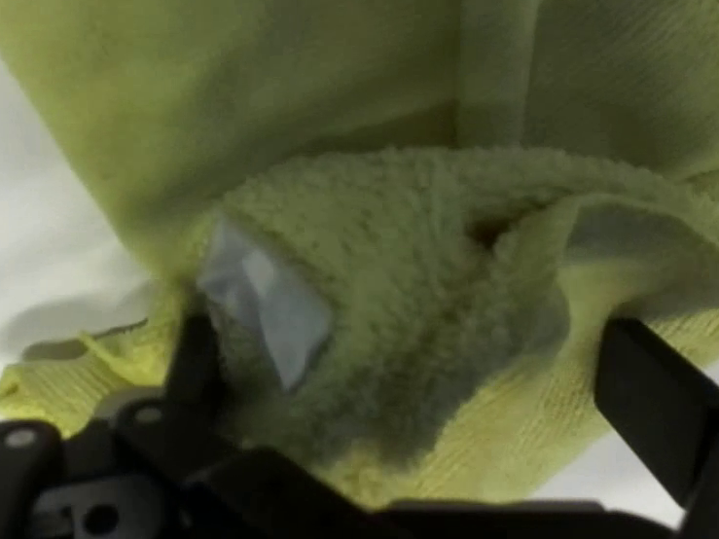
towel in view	Yes
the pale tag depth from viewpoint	13.6 centimetres
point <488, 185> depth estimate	13.3 centimetres
